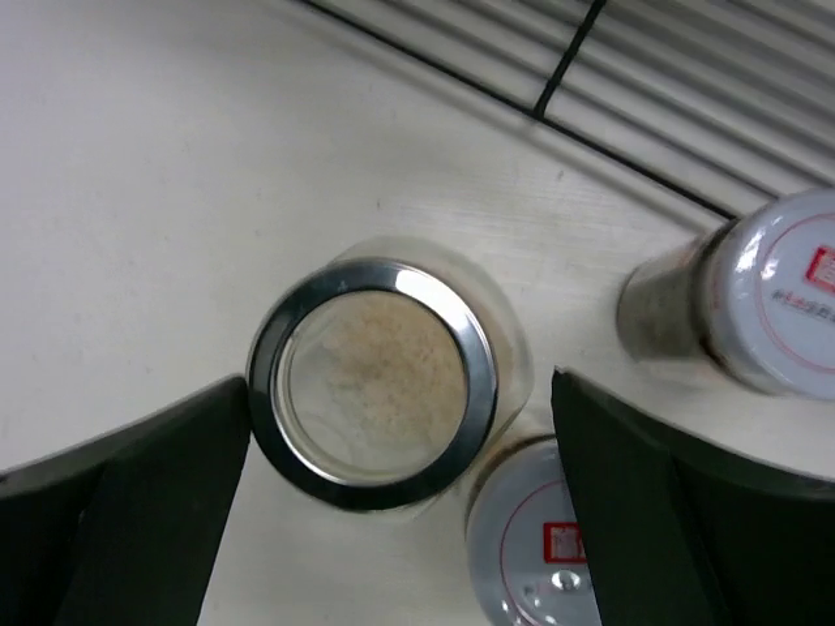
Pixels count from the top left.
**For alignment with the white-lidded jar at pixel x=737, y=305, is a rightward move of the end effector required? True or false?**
true

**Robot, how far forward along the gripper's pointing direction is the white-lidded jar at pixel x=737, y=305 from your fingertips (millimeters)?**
14

